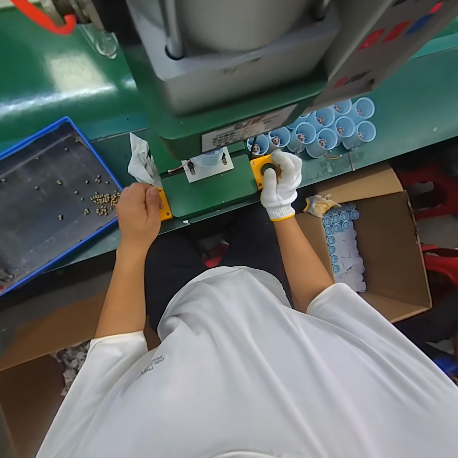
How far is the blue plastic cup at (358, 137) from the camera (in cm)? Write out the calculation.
Edge pixels: (373, 123), (347, 149)
Real span ≈ 9.6 cm
Apparent span = √((373 − 347)² + (149 − 123)²) = 37 px
Focal length ≈ 200 px
Distance = focal length × real span ÷ apparent span = 200 × 9.6 ÷ 37 = 51.9 cm
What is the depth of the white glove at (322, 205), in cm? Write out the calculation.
Edge pixels: (305, 207), (340, 207)
Real span ≈ 15.2 cm
Apparent span = 340 − 305 = 35 px
Distance = focal length × real span ÷ apparent span = 200 × 15.2 ÷ 35 = 86.9 cm
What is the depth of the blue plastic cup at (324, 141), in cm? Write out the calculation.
Edge pixels: (310, 156), (335, 131)
Real span ≈ 9.0 cm
Apparent span = √((335 − 310)² + (156 − 131)²) = 35 px
Distance = focal length × real span ÷ apparent span = 200 × 9.0 ÷ 35 = 51.4 cm
